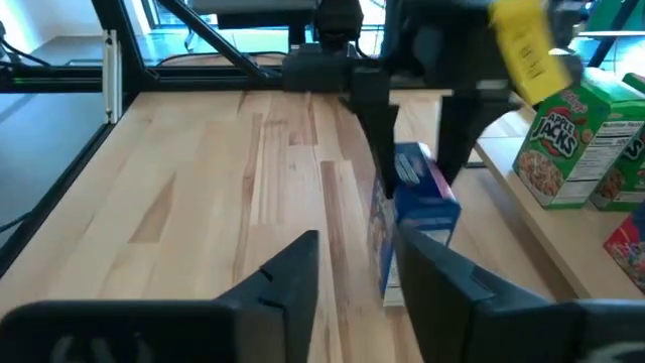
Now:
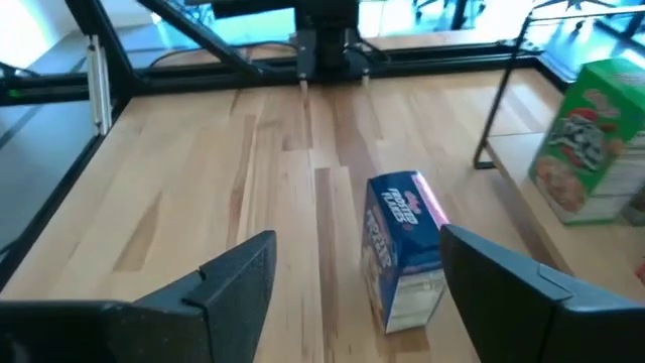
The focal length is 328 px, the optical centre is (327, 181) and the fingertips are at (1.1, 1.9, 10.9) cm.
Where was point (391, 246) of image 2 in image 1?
[392, 206]
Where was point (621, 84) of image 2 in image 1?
[589, 85]
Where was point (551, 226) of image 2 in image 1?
[533, 209]
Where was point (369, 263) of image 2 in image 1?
[373, 234]
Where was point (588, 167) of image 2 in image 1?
[563, 156]
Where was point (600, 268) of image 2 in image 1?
[574, 243]
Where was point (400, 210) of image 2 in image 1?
[405, 170]
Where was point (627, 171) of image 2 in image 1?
[595, 158]
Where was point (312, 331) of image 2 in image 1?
[326, 302]
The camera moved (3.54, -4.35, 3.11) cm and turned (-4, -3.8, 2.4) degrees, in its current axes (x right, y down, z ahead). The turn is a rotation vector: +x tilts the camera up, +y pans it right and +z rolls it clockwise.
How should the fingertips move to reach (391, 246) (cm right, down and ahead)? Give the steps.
Same point in image 1: (392, 206)
Lens distortion: small
With the camera's turn undone = (392, 206) rotated by (4, 3.8, -2.4) degrees = (415, 180)
Shift in y = 180 − 246 = -66 px
Pixels from centre = 180 − 181 = -1 px
Depth = (focal length × move down − pixels from centre × move ahead) ÷ shift = (328 × (-4.35) − (-1) × 3.11) ÷ (-66) = (-1426.8 − (-3.11)) ÷ (-66) = -1423.69 ÷ (-66) = 21.6 cm
Right of the camera = (x − centre x) × depth ÷ focal length = (391 − 327) × 21.6 ÷ 328 = 4.2 cm
Down from the camera = (y − centre y) × depth ÷ focal length = (246 − 181) × 21.6 ÷ 328 = 4.3 cm
From the fingertips = (right, down, depth) − fingertips = (4.2, 4.3, 21.6) − (1.1, 1.9, 10.9) = (3.1, 2.4, 10.7) cm
Would the fingertips close on that exact spot? no
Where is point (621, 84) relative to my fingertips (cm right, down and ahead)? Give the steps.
Same point in image 1: (589, 85)
Lens distortion: small
With the camera's turn undone = (589, 85) rotated by (4, 3.8, -2.4) degrees = (629, 41)
Shift in y = 41 − 84 = -43 px
Pixels from centre = 41 − 181 = -140 px
Depth = (focal length × move down − pixels from centre × move ahead) ÷ shift = (328 × (-4.35) − (-140) × 3.11) ÷ (-43) = (-1426.8 − (-435.4)) ÷ (-43) = -991.4 ÷ (-43) = 23.1 cm
Right of the camera ≈ 21.0 cm
Down from the camera ≈ -7.0 cm
From the fingertips = (right, down, depth) − fingertips = (21.0, -7.0, 23.1) − (1.1, 1.9, 10.9) = (19.9, -8.9, 12.2) cm
Would the fingertips close on that exact spot? no
